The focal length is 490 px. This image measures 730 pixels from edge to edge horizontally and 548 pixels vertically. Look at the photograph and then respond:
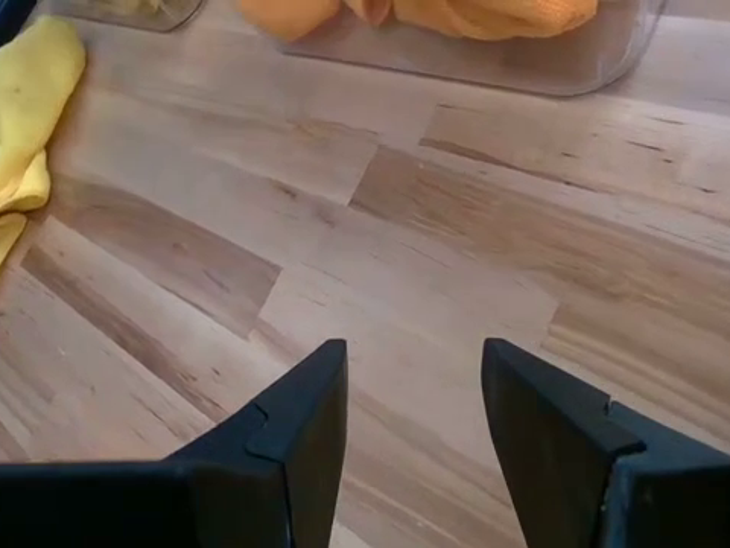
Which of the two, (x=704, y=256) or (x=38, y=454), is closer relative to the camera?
(x=704, y=256)

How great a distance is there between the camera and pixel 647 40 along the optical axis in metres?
0.221

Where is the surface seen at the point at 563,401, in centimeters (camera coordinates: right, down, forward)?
(3.0, 1.9, 7.4)

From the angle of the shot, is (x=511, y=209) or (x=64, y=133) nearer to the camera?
(x=511, y=209)

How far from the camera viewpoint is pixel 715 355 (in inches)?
6.89

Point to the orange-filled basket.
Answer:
(519, 37)

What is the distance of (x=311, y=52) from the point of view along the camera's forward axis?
315mm

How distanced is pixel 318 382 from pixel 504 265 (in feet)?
0.511

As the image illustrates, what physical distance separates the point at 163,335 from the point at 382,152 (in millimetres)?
167

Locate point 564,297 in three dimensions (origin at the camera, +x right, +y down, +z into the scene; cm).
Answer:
(8.3, 1.0, 20.4)

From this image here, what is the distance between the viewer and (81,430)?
300 millimetres

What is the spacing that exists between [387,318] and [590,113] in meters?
0.133

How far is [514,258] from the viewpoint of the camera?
21.8 centimetres

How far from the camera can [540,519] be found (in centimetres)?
7.8

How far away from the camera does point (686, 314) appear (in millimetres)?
183

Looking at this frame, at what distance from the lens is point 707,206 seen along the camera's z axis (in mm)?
191

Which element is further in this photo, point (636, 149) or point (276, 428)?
point (636, 149)

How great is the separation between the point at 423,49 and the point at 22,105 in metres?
0.328
